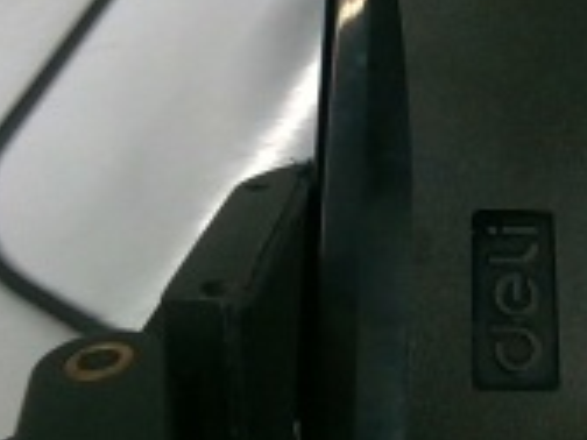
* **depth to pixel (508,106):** 3.3in
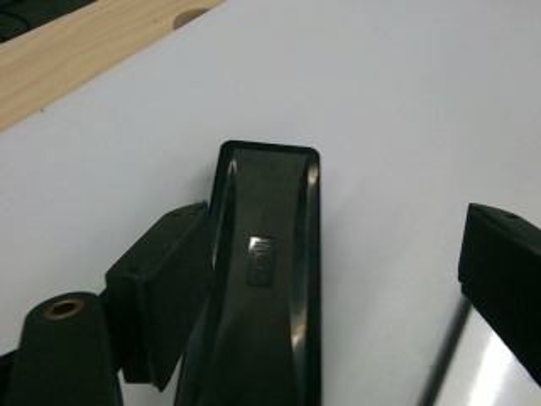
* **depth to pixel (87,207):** 7.6in
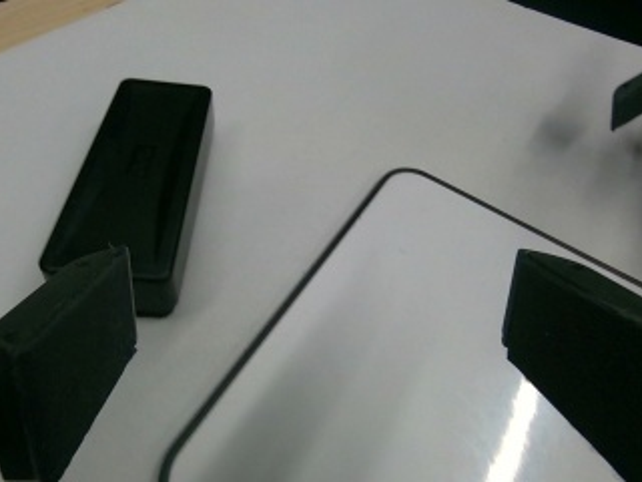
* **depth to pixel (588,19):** 18.6in
